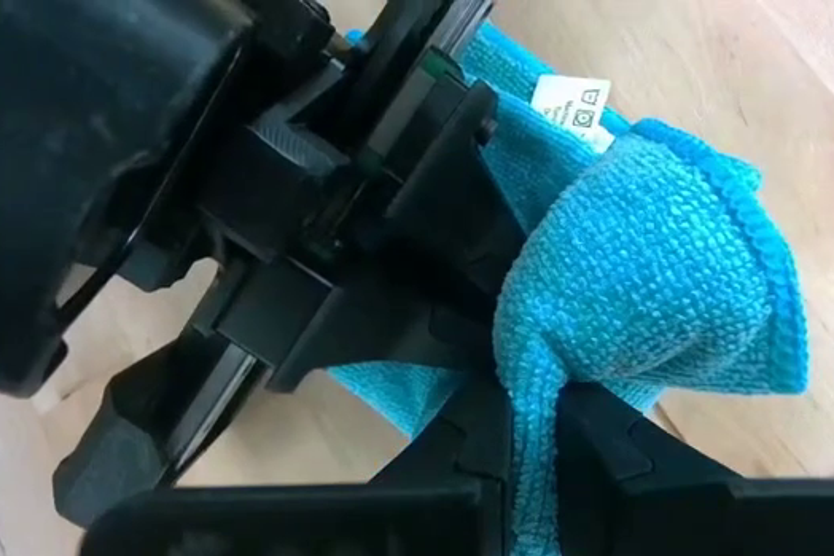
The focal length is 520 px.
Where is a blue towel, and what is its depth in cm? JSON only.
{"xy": [650, 300], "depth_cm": 8.3}
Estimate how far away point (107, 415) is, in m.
0.102
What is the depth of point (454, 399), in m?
0.081
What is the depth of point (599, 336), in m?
0.085
